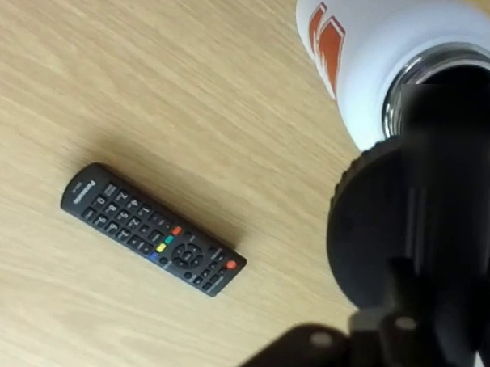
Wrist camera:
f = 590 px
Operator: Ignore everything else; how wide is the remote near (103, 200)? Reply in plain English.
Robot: Looks like 0.047 meters.
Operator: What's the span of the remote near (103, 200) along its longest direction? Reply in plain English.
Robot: Probably 0.156 meters.
